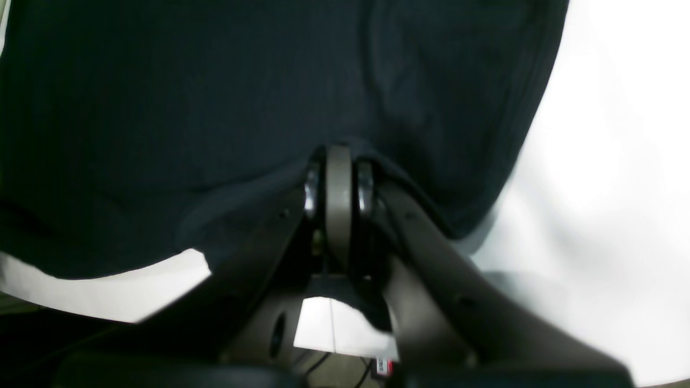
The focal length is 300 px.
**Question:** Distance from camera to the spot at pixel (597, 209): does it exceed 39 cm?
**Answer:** No.

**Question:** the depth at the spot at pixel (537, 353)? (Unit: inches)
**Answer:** Maybe 1.8 in.

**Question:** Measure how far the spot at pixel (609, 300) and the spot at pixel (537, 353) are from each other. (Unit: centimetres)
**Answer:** I get 17.4 cm.

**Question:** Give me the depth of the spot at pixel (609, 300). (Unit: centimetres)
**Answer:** Looks like 16.6 cm.

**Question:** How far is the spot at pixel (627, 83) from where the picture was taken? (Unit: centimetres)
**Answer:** Approximately 15.9 cm.

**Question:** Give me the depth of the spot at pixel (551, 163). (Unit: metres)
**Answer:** 0.172 m or so.

